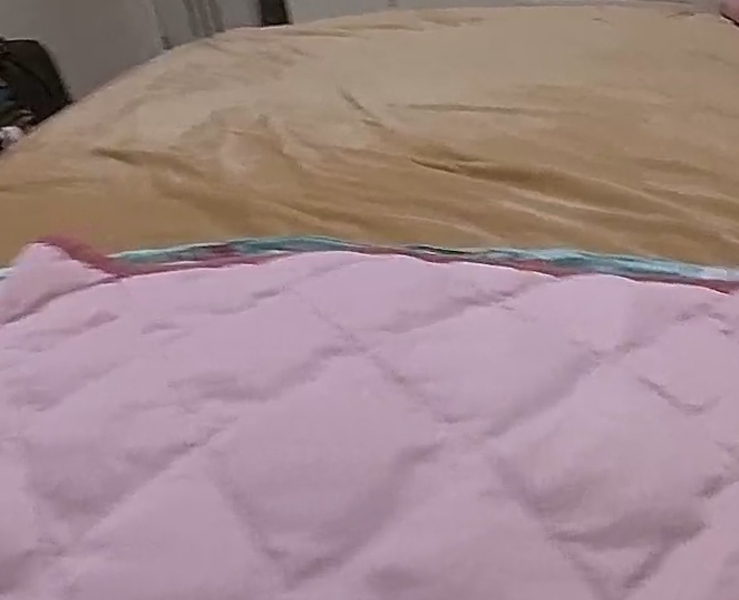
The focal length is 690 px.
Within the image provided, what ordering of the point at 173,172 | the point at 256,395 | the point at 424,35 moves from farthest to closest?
the point at 424,35, the point at 173,172, the point at 256,395

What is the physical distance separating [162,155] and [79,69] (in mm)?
2364

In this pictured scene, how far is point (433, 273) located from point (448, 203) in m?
0.29

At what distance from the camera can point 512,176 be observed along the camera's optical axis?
2.110 ft

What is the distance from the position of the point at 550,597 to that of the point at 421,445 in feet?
0.23

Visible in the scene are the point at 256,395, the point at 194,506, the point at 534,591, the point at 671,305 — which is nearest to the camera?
the point at 534,591

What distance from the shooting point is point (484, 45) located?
1.18m

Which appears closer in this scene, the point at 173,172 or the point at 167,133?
the point at 173,172

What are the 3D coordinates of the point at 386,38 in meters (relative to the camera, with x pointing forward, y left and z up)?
(1.306, -0.038, 0.528)

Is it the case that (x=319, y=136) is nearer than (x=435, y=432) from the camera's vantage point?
No

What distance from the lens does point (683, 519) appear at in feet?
0.65

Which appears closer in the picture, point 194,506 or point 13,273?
point 194,506

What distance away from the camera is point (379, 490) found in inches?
8.46

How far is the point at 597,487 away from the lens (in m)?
0.21

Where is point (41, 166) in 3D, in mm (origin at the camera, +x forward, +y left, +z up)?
(935, 482, 218)

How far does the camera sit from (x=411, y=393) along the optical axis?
250mm

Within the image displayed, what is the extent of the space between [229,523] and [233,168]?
599 mm

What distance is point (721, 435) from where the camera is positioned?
8.79 inches

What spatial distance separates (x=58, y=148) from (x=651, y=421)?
3.335 ft

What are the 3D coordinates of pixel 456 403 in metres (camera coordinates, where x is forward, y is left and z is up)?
(0.242, -0.031, -0.036)

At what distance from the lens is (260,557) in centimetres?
20.1

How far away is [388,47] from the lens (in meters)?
1.24

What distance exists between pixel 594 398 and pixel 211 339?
0.17 meters
